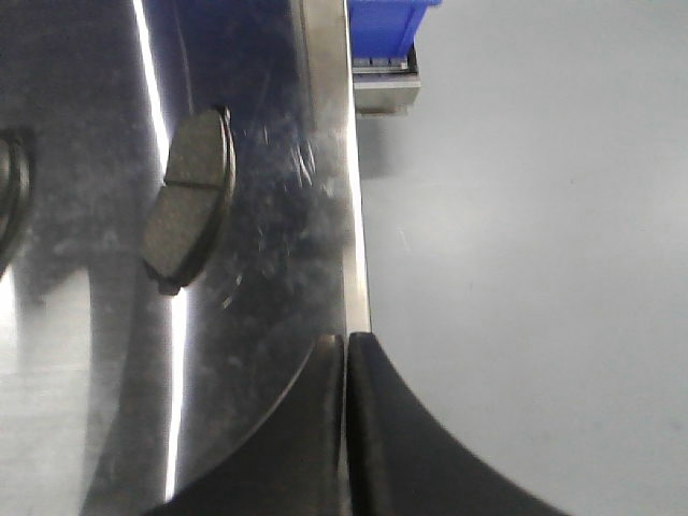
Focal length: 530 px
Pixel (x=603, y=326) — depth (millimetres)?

948 millimetres

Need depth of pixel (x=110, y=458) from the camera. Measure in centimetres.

26.0 centimetres

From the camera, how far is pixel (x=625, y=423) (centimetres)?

93.4 centimetres

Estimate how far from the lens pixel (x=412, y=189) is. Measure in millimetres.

1098 millimetres

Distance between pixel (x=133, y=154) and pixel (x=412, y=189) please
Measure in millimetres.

832 millimetres

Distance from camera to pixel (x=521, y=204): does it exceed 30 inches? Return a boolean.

true

